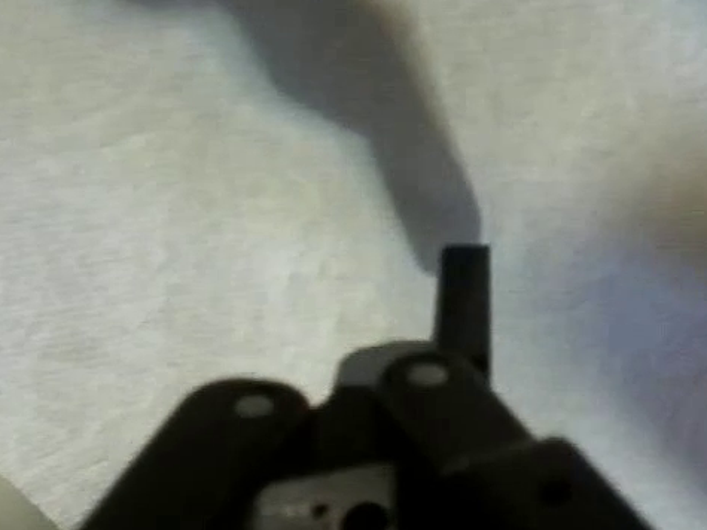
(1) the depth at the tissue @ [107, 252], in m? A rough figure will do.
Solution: 0.19 m.
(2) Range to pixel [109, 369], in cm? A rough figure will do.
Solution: 21 cm.
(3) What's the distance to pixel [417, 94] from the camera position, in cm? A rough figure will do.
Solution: 15 cm.
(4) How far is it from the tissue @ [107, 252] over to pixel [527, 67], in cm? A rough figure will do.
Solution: 8 cm.
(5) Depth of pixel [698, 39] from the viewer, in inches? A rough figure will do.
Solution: 5 in.
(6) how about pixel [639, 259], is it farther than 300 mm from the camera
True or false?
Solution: False.
